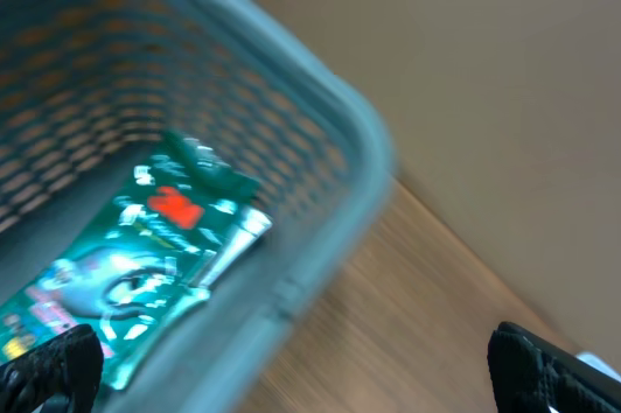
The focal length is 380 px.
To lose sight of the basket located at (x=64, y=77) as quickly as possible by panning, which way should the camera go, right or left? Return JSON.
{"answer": "right"}
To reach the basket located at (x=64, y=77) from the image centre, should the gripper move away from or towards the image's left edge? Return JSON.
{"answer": "towards"}
